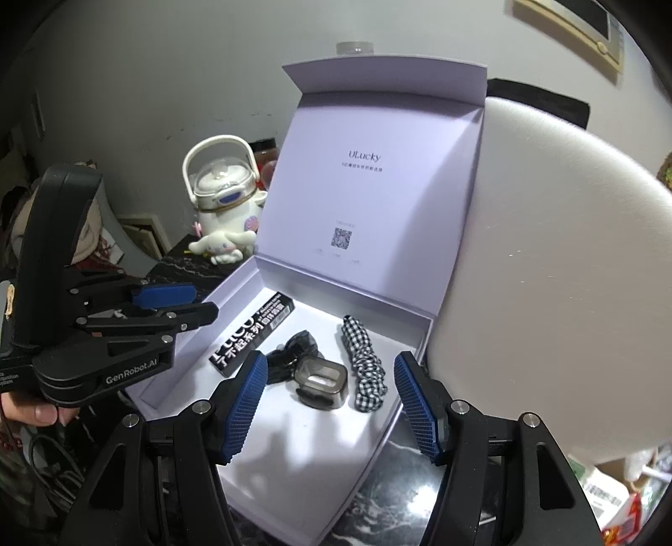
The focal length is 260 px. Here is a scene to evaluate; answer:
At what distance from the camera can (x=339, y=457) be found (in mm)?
192

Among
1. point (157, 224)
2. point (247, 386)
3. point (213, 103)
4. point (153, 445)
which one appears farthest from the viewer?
point (157, 224)

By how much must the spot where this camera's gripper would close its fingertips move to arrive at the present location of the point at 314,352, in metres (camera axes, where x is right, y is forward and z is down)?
(-0.017, 0.110, 0.026)

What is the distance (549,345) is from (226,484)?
0.900ft

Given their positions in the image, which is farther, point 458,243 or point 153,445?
point 458,243

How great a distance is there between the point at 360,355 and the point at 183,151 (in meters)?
0.678

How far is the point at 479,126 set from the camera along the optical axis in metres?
0.184

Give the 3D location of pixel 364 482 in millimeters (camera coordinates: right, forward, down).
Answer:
(28, 175, 169)

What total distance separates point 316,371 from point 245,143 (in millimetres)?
280

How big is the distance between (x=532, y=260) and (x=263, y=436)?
0.253 meters

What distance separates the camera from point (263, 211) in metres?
0.297

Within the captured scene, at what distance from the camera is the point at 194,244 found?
0.294m

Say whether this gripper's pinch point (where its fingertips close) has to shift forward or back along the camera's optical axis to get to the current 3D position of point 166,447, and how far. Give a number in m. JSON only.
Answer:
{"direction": "back", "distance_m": 0.071}

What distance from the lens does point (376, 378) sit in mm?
213

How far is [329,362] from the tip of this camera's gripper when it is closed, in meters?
0.090

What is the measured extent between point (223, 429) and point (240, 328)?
0.217 m

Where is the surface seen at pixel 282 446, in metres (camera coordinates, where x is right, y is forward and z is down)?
(-0.045, 0.201, 0.145)

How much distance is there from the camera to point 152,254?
87.3 cm

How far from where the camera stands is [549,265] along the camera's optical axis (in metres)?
0.099

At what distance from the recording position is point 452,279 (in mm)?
212

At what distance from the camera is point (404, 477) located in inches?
6.87

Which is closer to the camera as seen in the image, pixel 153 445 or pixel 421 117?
pixel 153 445

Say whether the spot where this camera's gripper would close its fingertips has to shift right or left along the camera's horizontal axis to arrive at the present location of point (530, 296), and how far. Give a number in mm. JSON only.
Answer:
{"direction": "right", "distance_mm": 114}

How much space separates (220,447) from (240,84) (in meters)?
0.587

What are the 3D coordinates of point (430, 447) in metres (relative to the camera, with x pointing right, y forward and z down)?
(0.032, 0.067, 0.052)

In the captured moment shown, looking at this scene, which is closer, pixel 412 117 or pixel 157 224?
pixel 412 117

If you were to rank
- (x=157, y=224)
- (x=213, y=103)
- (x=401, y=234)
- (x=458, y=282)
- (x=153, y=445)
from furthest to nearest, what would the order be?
(x=157, y=224), (x=213, y=103), (x=401, y=234), (x=458, y=282), (x=153, y=445)
